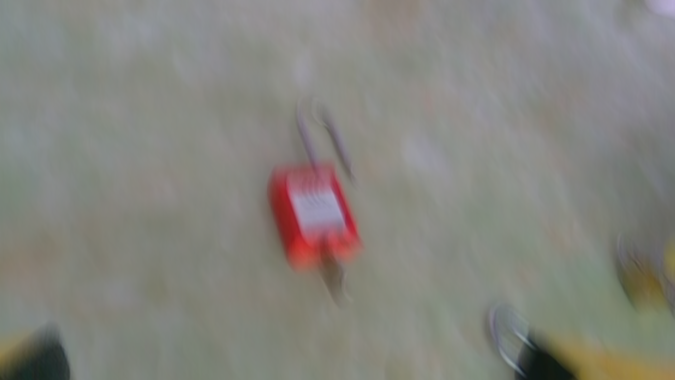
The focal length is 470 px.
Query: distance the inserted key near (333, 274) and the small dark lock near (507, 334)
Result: 11.5 centimeters
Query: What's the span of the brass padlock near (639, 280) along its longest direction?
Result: 4.6 centimeters
